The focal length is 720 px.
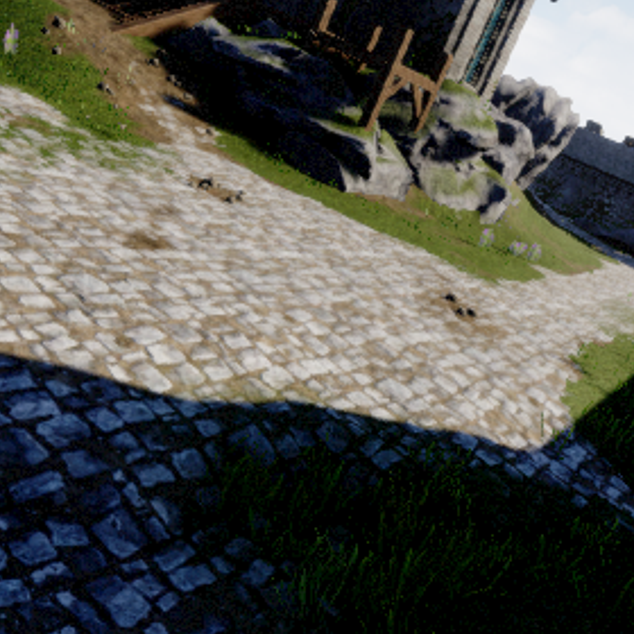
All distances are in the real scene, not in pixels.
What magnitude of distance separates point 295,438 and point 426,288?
718cm

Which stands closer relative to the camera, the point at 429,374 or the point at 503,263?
the point at 429,374

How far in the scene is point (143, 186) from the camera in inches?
502

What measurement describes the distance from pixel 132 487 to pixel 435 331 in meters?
6.87

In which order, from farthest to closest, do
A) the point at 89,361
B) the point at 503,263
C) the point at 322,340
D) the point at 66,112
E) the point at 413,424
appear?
the point at 503,263, the point at 66,112, the point at 322,340, the point at 413,424, the point at 89,361

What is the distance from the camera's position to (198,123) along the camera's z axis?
19.3 m

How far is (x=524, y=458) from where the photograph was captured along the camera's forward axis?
30.1 ft

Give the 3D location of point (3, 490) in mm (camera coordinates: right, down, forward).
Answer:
(-2113, 1126, 5355)

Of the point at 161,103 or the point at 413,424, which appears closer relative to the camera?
the point at 413,424

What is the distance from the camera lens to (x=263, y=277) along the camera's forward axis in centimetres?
1084

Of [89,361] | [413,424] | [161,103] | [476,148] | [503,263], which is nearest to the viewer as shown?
[89,361]

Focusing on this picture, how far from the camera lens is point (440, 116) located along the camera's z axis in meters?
23.7

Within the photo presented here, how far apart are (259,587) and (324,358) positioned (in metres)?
3.86

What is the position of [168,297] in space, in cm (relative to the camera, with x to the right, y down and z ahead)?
(-173, -29, 880)

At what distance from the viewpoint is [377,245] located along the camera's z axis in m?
15.8

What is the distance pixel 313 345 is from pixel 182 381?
2.40 m

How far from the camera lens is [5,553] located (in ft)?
16.3

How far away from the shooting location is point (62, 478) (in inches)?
222

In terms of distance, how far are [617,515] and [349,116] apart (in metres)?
15.0

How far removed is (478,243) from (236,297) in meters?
13.4

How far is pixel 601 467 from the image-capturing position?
10.1m

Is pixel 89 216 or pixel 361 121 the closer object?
pixel 89 216

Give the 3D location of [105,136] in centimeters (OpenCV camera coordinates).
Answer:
(-436, -381, 1501)
